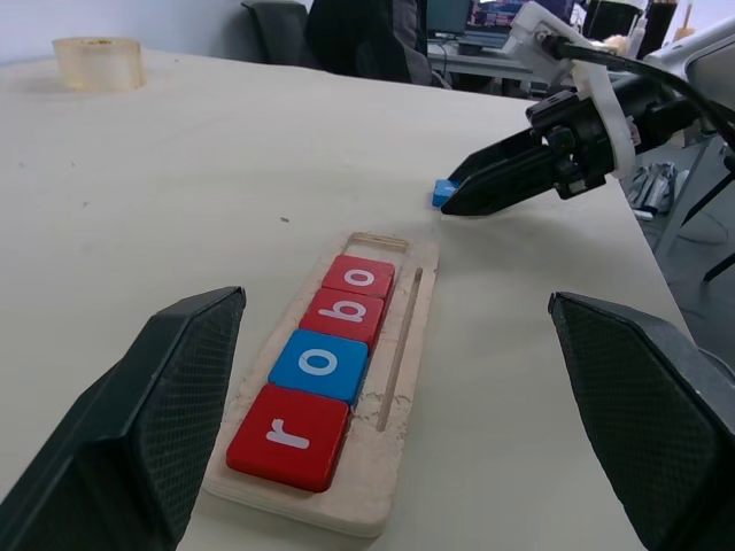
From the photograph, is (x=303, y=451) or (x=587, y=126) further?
(x=587, y=126)

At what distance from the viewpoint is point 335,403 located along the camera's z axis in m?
0.142

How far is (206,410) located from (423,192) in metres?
0.268

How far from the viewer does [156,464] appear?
61 mm

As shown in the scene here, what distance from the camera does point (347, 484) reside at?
0.125 metres

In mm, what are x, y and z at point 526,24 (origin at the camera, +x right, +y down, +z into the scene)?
(83, -135, 237)

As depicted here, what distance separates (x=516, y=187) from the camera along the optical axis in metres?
0.270

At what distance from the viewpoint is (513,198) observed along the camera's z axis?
0.900ft

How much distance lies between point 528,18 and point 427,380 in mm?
197

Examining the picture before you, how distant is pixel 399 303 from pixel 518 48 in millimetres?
160

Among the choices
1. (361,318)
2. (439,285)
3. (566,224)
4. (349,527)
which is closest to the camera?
(349,527)

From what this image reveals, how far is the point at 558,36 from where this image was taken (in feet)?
0.770

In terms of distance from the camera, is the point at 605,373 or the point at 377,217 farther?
the point at 377,217

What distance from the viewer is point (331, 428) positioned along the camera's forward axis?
134 mm

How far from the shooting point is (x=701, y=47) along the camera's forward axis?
0.812 feet

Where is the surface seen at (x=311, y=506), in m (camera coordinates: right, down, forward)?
(-0.015, 0.061, 0.119)

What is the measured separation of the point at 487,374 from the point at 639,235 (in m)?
0.168

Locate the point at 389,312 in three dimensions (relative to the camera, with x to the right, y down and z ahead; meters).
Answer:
(0.009, 0.015, 0.193)

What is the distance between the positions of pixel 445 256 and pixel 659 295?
11.3 centimetres

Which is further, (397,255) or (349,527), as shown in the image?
(397,255)

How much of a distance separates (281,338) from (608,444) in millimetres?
120

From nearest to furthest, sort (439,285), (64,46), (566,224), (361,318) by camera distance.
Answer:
1. (361,318)
2. (439,285)
3. (566,224)
4. (64,46)

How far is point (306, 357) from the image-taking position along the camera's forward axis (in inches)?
6.25
